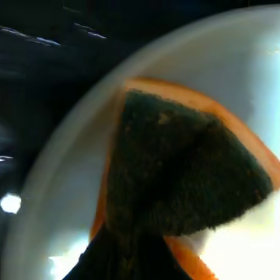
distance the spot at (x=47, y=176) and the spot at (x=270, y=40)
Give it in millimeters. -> about 95mm
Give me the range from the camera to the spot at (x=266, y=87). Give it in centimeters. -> about 9.9cm
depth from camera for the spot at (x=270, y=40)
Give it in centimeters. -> about 9.4cm
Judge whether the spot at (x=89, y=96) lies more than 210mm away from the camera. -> nope
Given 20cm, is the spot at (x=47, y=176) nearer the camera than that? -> yep
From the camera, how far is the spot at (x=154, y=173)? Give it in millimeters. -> about 79mm
